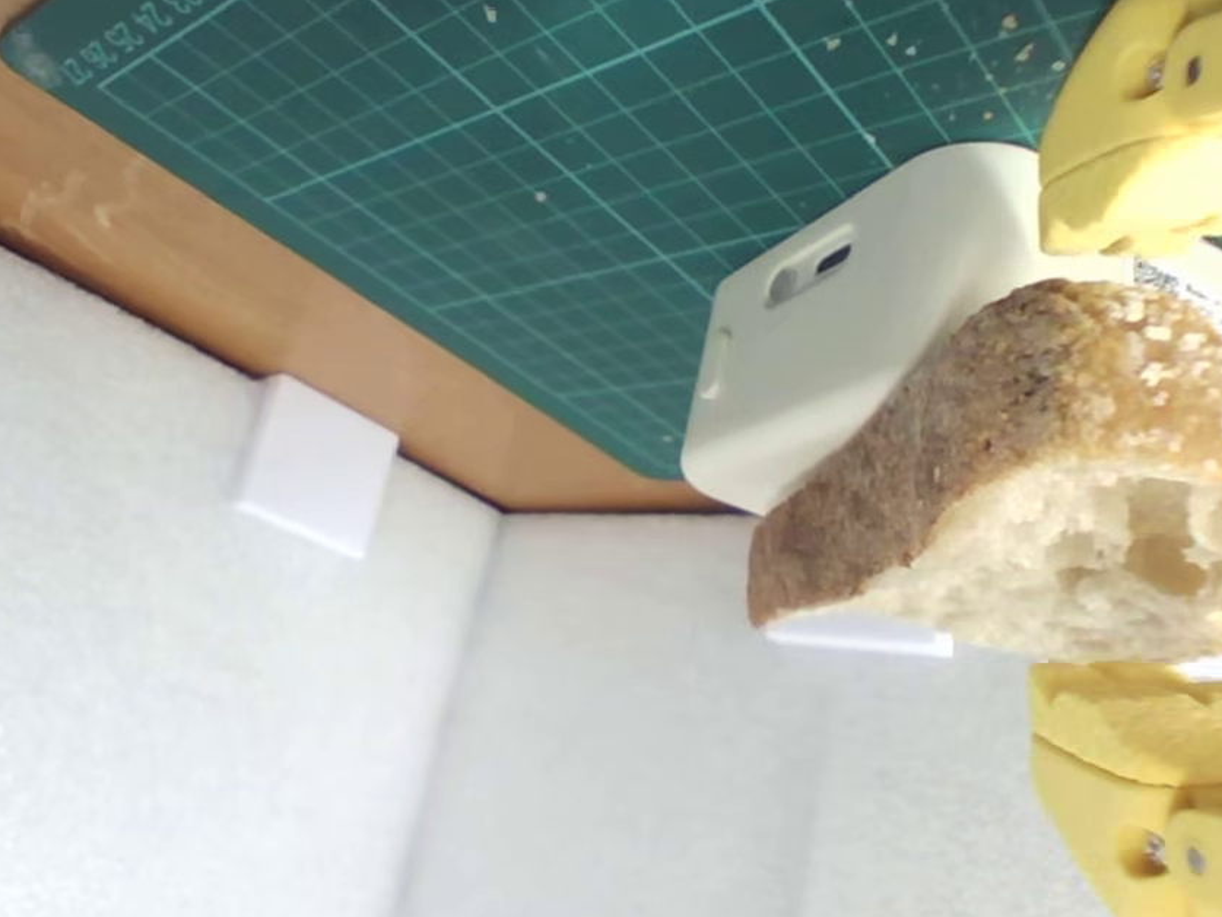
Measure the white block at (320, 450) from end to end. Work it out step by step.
Actual span ~ 6.6 cm
Opposite edges: (294, 532), (336, 402)
Span in the image = sqrt((336 - 294)**2 + (532 - 402)**2) = 137 px
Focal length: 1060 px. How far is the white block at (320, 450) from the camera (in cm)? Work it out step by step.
Depth = focal length * actual span / span in the image = 1060 * 6.6 / 137 = 51.1 cm
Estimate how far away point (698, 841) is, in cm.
44.8
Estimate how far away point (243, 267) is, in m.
0.398
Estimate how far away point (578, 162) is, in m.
0.280
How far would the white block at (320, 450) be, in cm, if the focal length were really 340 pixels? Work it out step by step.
Depth = focal length * actual span / span in the image = 340 * 6.6 / 137 = 16.4 cm
